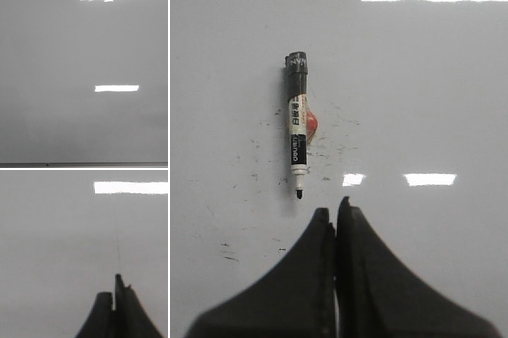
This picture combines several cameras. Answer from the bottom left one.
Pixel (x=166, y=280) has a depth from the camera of 30.2 centimeters.
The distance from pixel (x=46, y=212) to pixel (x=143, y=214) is 8.5 centimeters.
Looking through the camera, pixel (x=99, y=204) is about 30.8 centimeters away.
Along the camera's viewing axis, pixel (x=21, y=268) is 32.3 centimeters out.
